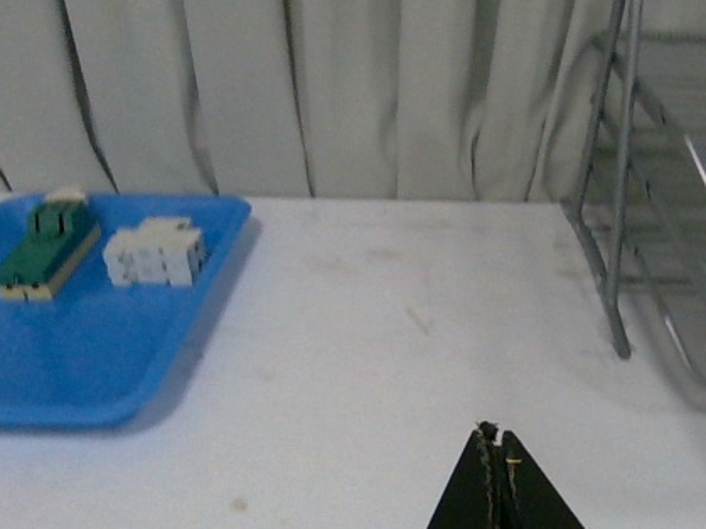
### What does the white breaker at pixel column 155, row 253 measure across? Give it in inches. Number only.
3.4

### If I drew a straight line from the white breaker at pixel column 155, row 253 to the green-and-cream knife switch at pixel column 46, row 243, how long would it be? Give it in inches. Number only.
4.4

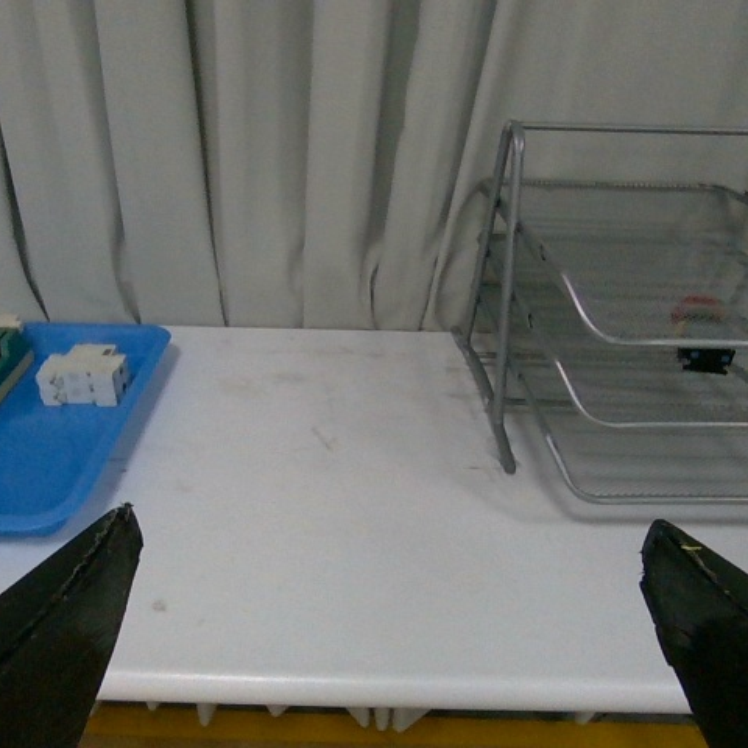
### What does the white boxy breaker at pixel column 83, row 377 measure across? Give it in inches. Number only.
3.4

